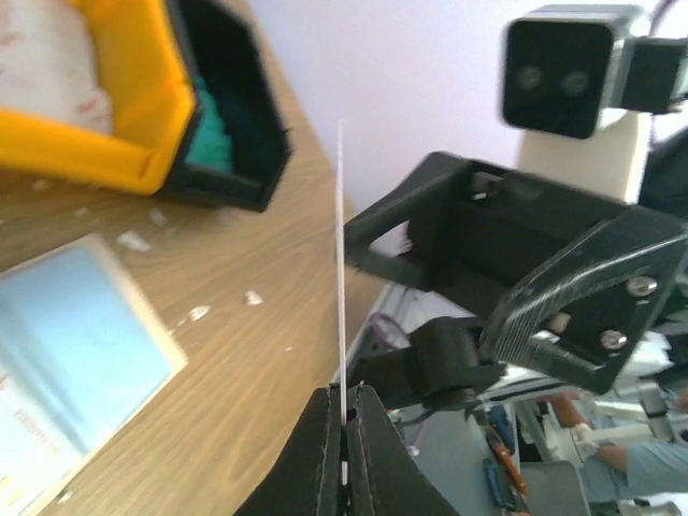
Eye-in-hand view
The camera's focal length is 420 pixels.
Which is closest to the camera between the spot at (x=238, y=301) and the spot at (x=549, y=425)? spot at (x=238, y=301)
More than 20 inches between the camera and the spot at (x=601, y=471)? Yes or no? Yes.
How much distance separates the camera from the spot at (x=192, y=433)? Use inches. 11.0
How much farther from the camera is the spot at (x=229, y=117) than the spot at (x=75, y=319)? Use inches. 6.6
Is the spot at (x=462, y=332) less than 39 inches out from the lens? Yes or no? Yes.
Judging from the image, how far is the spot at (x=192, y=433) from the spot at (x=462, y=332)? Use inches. 10.3
